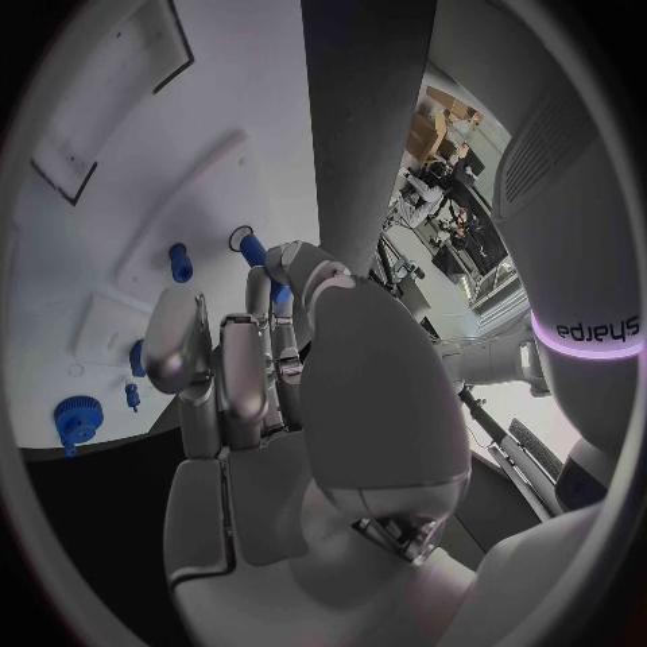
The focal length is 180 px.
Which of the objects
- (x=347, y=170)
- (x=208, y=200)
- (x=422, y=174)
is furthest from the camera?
(x=422, y=174)

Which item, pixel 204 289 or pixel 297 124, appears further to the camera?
pixel 204 289

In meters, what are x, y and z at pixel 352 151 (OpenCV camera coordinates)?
(0.035, -0.147, 0.160)

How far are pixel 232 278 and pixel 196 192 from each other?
0.274 feet

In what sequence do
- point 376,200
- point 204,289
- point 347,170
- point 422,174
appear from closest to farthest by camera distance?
point 204,289
point 347,170
point 376,200
point 422,174

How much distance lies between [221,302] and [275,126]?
13.9 centimetres

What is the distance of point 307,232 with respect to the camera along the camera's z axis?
204mm

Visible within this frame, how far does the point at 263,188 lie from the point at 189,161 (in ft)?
0.19

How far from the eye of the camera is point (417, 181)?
1.93 meters

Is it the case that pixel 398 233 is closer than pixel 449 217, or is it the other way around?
pixel 449 217

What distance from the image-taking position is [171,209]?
2.96 inches

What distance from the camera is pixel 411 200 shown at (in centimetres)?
233.1

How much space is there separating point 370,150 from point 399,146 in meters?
0.07

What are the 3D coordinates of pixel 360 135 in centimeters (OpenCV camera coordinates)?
(4.2, -15.6, 14.7)

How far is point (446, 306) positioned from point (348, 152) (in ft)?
12.34

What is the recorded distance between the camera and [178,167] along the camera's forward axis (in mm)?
67

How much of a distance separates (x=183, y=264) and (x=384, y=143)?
9.50 inches

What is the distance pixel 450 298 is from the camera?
2998 mm

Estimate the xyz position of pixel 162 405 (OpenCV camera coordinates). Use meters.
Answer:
(-0.233, 0.098, 0.196)

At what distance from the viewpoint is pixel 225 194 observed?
9.7 cm

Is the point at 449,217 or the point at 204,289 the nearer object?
the point at 204,289

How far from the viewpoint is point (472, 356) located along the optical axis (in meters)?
0.36

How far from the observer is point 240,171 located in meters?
0.09
